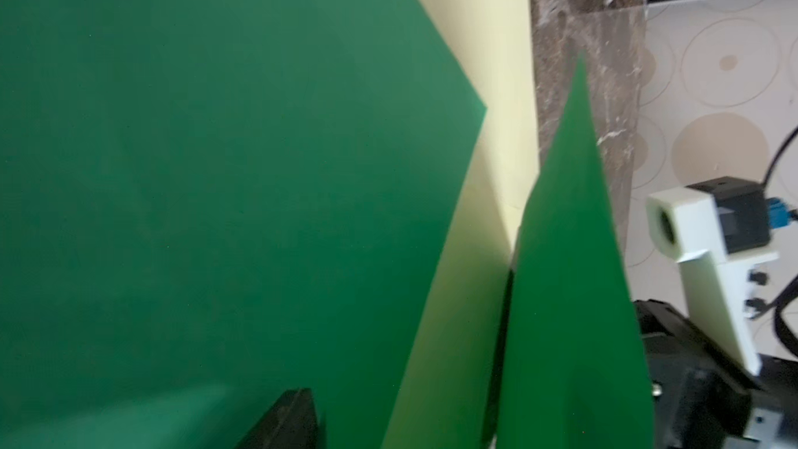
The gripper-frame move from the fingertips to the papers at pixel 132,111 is 2 inches to the left, 3 inches up and 0 inches forward.
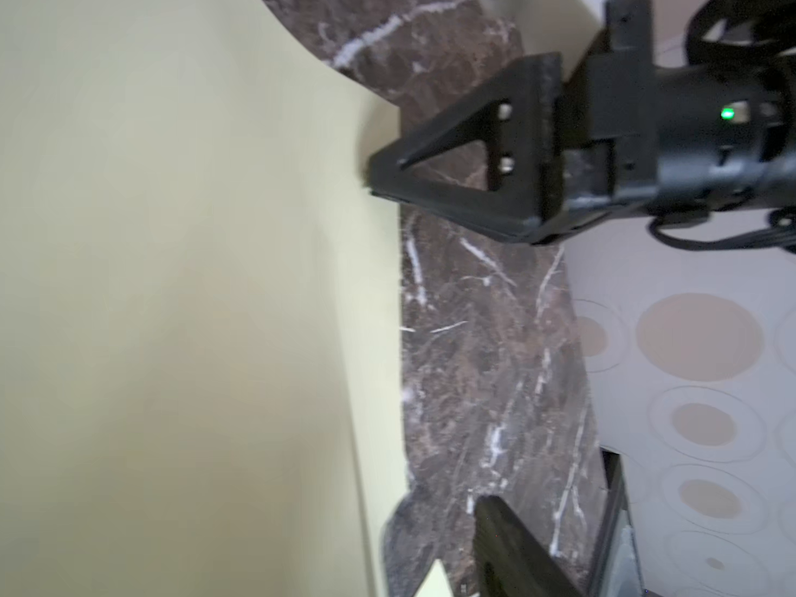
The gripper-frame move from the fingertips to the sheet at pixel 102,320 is 3 inches to the left, 1 inch up and 1 inch forward.
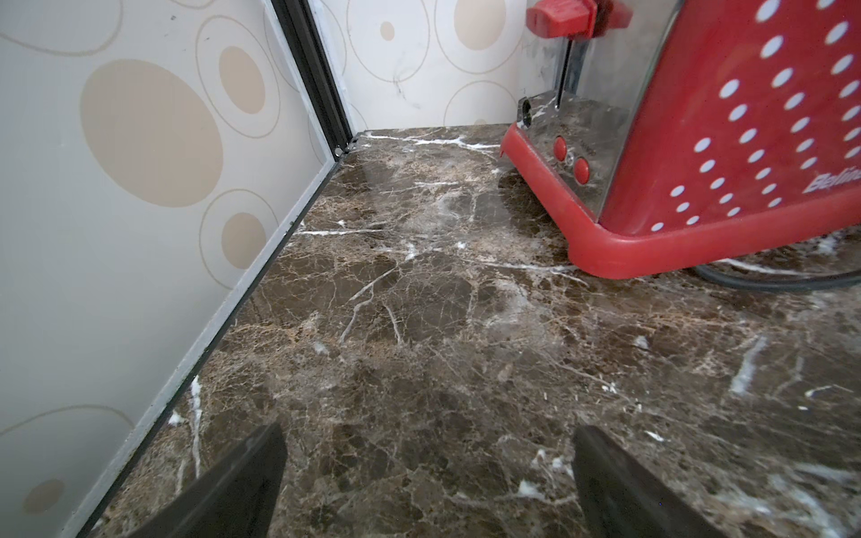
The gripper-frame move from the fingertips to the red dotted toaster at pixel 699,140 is 5 inches to the right, 3 inches up and 3 inches forward.
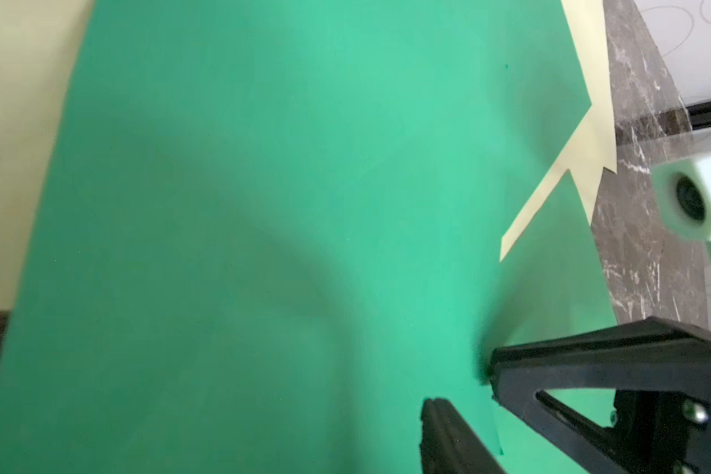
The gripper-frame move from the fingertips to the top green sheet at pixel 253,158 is 1 inch to the left, 2 inches up and 2 inches forward.
